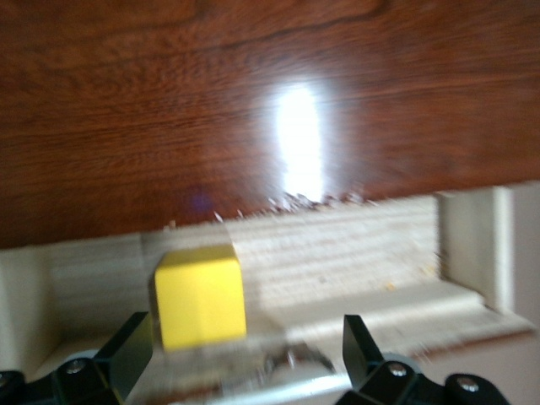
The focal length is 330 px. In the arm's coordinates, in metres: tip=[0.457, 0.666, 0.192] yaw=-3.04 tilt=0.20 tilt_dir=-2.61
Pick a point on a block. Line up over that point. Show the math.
Block: at (199, 288)
Going straight down, the gripper lands at: (242, 300)
Error right in the picture ≈ -0.026 m
Error up in the picture ≈ 0.010 m
Picture right, in the arm's axes = (cos(yaw), sin(yaw)) = (cos(-3.04), sin(-3.04)) = (-0.995, -0.101)
Picture up, in the arm's axes = (-sin(yaw), cos(yaw)) = (0.101, -0.995)
Move = error right × picture right + error up × picture up = -0.026 × (-0.995, -0.101) + 0.010 × (0.101, -0.995) = (0.027, -0.007) m
Goal = tip + move = (0.457, 0.666) + (0.027, -0.007) = (0.484, 0.659) m
Length of the move = √(0.027² + (-0.007)²) = 0.028 m
Already lined up (within 0.02 m)? 0.028 ≥ 0.02, so no
